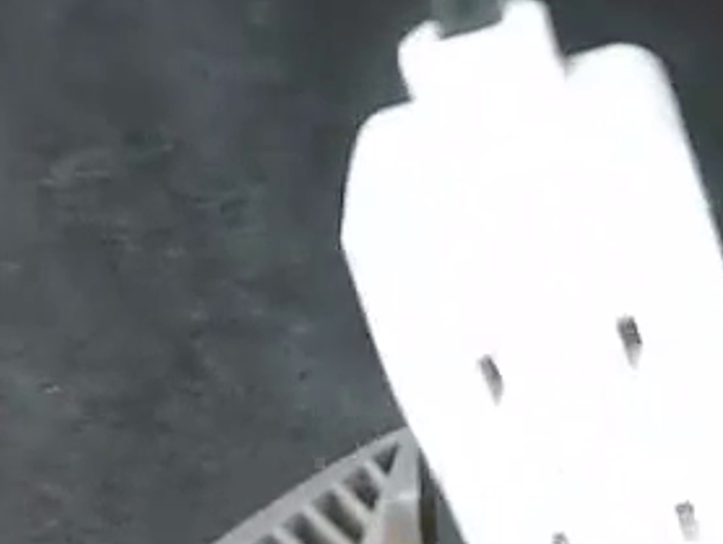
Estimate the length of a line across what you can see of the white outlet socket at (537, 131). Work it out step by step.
Physical size ~ 2.7 cm
Opposite edges: (346, 189), (672, 91)
Size in the image = sqrt((672 - 346)**2 + (189 - 91)**2) = 340 px
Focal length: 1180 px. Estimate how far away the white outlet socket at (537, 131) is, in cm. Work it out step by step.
Distance = focal length * physical size / size in the image = 1180 * 2.7 / 340 = 9.4 cm
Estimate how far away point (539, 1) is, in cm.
10.0
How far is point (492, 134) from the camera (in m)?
0.092
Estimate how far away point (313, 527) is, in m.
0.109
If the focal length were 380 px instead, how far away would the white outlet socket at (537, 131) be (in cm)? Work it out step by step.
Distance = focal length * physical size / size in the image = 380 * 2.7 / 340 = 3.0 cm
